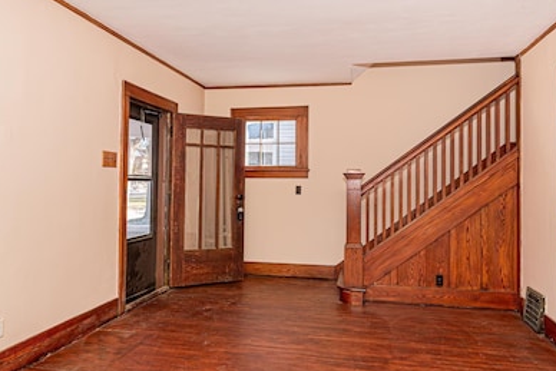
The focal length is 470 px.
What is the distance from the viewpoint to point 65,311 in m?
3.61

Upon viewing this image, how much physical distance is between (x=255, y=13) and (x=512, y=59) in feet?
10.7

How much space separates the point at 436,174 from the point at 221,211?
258 centimetres

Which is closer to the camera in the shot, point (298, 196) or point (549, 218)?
point (549, 218)

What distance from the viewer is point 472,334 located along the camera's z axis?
399cm

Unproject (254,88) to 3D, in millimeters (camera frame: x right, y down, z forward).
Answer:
(-328, -1351, 6422)

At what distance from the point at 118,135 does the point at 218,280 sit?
7.56ft

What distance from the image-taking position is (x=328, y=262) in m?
6.19

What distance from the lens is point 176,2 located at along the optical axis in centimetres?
344

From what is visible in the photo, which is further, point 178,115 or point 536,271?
point 178,115

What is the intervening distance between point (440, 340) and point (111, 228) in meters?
3.02

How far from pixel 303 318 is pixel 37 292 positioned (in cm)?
227

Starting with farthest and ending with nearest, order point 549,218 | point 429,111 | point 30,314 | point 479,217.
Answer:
point 429,111, point 479,217, point 549,218, point 30,314

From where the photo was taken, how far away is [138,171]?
506 cm

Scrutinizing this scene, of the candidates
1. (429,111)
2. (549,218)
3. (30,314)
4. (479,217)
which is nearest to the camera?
(30,314)

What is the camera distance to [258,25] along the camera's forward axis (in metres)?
3.96

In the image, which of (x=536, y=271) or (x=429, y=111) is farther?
(x=429, y=111)

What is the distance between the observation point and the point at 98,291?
13.4 feet

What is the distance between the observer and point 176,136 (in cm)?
540

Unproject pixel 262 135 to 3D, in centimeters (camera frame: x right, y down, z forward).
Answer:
(-21, -70, 645)

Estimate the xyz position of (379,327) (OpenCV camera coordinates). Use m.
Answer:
(0.89, 1.26, 4.15)

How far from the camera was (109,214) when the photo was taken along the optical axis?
13.8 feet

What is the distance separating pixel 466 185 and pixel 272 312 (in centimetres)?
233
